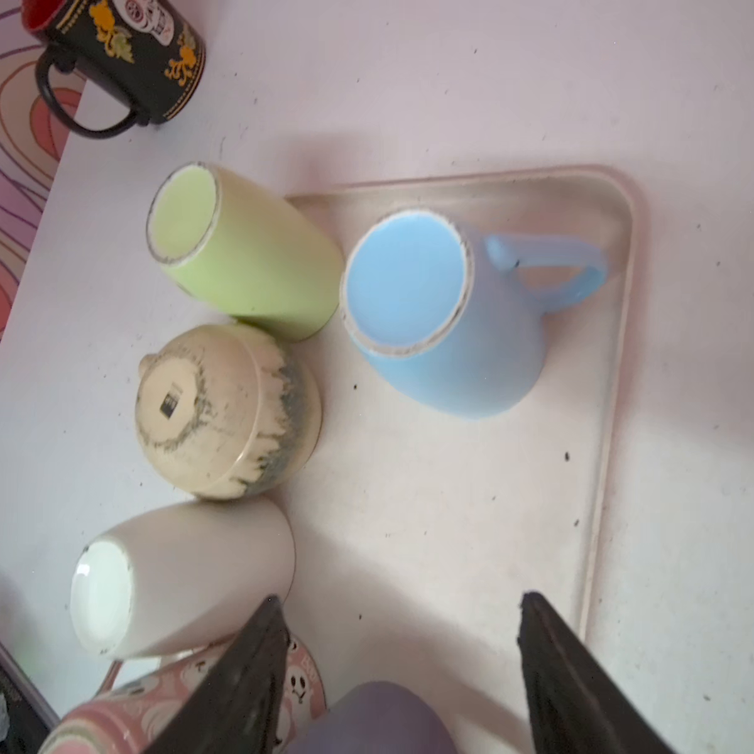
**Question:** Rotate this picture by 180°. Which side is the blue mug at (x=442, y=312) on relative to the white mug at (x=178, y=574), left or right?
**Answer:** left

**Question:** Suppose the white mug at (x=178, y=574) is pushed on its left side, camera view. Does it slide toward the blue mug at (x=442, y=312)?
**Answer:** yes

**Question:** Turn the image a quarter turn anticlockwise: which of the white mug at (x=178, y=574) or the blue mug at (x=442, y=312) is then nearer the left-hand edge?
**Answer:** the blue mug

